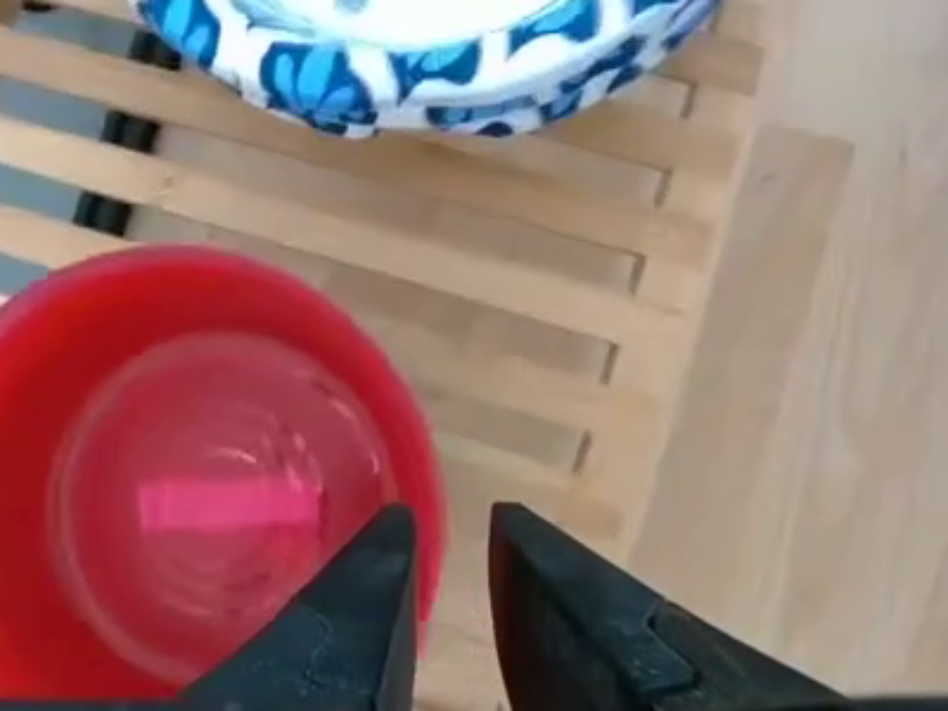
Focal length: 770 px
Tell me if the orange-red bowl at <105, 498> is further right than the fingers. (yes/no)
No.
Quick check: fingertips to the orange-red bowl at <105, 498>, along the approach axis, how far? Answer in a sentence.
The forward distance from the fingertips along the approach axis to the orange-red bowl at <105, 498> is 7.9 centimetres.
